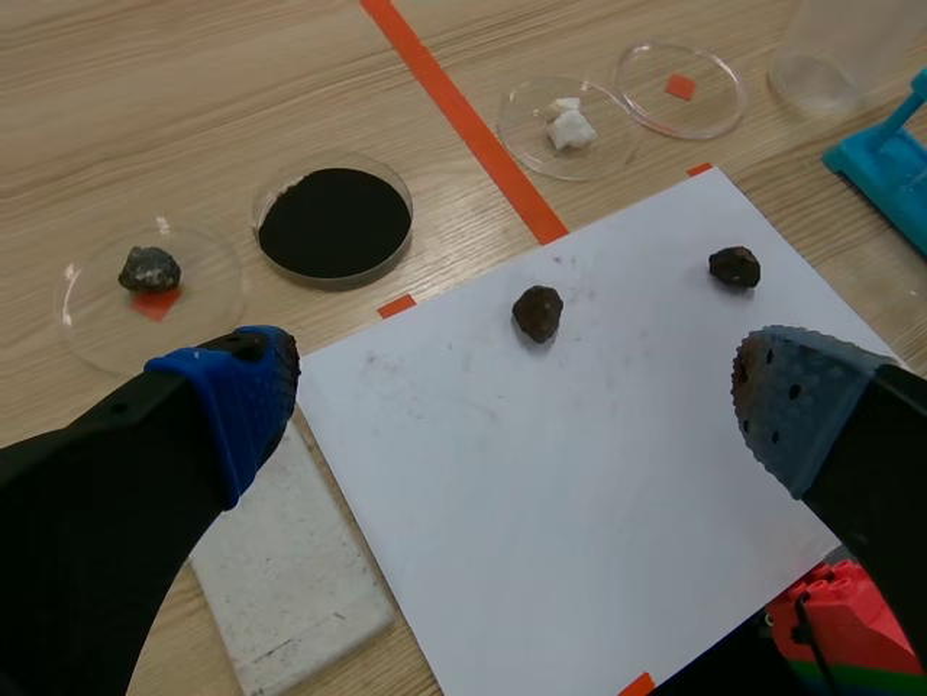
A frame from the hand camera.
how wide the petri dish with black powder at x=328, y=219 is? 8.9cm
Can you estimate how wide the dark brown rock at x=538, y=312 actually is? 2.6cm
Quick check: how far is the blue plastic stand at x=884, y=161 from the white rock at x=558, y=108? 21.1cm
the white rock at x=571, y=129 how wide 2.7cm
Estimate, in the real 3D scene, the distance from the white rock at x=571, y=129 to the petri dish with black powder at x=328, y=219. 16.1cm
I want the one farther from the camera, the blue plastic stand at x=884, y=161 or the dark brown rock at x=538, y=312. the blue plastic stand
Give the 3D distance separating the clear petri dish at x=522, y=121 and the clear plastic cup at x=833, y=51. 20.9cm
